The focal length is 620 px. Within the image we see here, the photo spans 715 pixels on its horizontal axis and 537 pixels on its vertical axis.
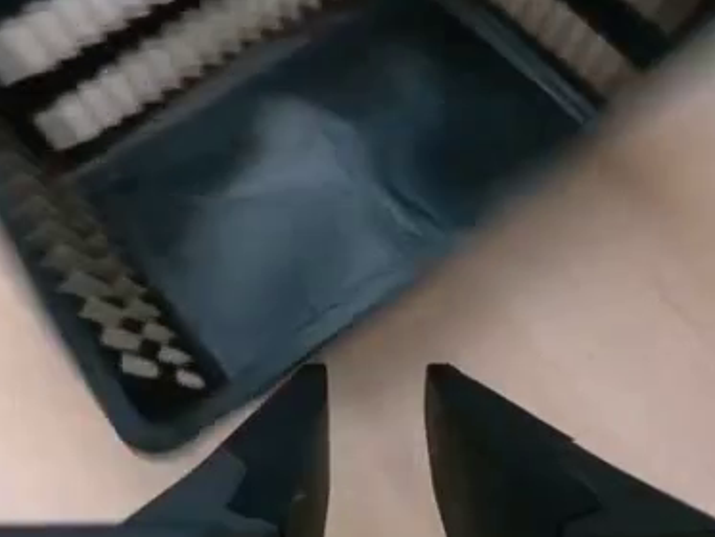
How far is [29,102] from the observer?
0.542 ft

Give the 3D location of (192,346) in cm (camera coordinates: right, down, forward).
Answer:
(-4.5, 2.1, 16.8)

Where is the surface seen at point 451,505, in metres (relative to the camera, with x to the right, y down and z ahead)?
(0.014, 0.035, 0.092)

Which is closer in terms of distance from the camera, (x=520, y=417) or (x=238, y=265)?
(x=520, y=417)

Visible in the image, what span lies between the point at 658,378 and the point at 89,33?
6.89 inches

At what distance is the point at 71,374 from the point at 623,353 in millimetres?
149

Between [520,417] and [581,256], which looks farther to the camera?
[581,256]

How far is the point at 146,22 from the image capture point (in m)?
0.173

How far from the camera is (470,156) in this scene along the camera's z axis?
0.637 ft

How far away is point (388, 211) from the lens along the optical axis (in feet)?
0.613

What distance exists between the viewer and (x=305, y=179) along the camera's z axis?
191 millimetres

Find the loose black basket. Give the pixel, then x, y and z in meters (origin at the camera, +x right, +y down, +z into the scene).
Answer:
(282, 162), at (-0.023, -0.033, 0.194)

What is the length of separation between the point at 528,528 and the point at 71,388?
5.35 inches

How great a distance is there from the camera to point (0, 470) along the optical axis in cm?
15.3

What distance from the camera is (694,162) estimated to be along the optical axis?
19.2cm

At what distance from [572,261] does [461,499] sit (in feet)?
0.353

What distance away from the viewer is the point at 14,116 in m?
0.165

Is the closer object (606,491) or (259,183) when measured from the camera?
(606,491)
